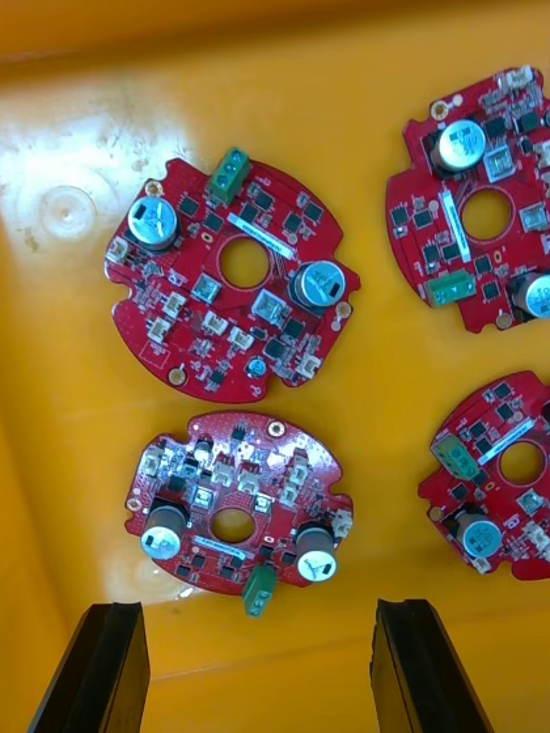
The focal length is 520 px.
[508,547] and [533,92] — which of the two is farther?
[508,547]

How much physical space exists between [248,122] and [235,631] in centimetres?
22.0

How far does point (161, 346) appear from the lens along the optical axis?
0.634 feet

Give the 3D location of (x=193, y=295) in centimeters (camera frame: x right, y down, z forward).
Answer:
(-3.1, -2.7, 19.3)

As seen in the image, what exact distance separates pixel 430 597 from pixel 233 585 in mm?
93

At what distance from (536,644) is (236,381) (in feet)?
0.584

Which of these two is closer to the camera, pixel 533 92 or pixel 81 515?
pixel 533 92

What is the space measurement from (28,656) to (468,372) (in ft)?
0.699

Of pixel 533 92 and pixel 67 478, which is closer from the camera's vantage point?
pixel 533 92

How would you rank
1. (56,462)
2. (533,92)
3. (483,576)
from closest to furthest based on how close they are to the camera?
(533,92) < (56,462) < (483,576)

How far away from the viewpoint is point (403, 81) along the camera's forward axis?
19.3 cm

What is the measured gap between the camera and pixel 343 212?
201 mm

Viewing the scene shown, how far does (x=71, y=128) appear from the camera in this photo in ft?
0.615

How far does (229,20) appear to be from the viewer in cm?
18.1

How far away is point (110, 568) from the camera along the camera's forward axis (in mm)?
226

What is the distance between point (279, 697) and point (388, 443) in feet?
0.397

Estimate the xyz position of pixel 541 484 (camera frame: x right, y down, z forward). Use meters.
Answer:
(0.115, 0.051, 0.223)

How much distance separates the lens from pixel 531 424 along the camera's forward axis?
0.721 ft

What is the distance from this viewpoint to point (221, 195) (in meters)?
0.185

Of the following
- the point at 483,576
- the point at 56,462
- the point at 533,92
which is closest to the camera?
the point at 533,92

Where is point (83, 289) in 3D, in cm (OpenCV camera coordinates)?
(-7.5, -3.0, 19.9)

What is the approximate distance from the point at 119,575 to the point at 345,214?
7.20 inches

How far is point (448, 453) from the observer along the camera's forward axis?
0.687 feet
